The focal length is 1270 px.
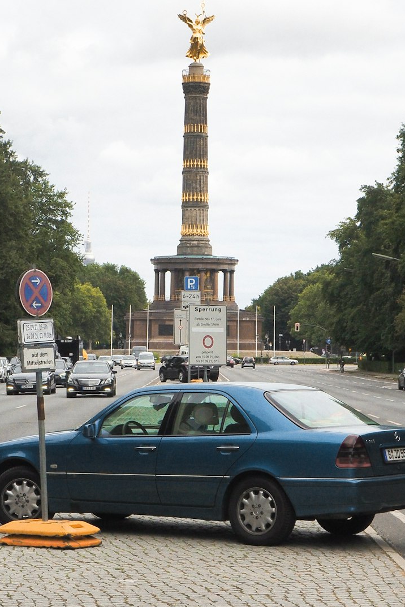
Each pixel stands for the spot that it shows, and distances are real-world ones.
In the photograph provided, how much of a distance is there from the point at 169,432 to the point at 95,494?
2.82 feet

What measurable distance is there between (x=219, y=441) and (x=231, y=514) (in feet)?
1.99

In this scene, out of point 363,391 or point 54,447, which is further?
point 363,391

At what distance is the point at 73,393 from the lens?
45816mm

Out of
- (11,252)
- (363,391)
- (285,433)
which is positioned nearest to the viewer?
(285,433)

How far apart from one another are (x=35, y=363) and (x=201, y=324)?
2270 cm

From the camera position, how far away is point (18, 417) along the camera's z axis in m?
30.5

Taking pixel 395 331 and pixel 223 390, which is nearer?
pixel 223 390

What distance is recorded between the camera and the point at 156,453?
10904mm

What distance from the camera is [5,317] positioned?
79089mm

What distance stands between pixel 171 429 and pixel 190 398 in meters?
0.32

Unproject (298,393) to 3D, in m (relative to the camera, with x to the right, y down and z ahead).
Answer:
(0.85, 0.80, 11.40)

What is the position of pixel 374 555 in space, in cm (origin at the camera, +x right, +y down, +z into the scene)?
(138, 202, 1033)

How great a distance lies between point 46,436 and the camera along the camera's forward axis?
11538 mm

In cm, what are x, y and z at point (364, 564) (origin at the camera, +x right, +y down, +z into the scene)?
(124, 199, 981)

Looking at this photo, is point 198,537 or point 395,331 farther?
point 395,331

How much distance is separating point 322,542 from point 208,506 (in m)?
1.10

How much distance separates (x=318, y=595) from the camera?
8.34m

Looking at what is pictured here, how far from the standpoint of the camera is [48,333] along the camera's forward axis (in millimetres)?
11621

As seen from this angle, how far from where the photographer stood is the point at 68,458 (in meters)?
11.3

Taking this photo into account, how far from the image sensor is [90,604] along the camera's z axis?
315 inches

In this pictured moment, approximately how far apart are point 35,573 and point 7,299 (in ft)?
217

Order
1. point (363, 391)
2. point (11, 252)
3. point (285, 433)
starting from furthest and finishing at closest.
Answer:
1. point (11, 252)
2. point (363, 391)
3. point (285, 433)
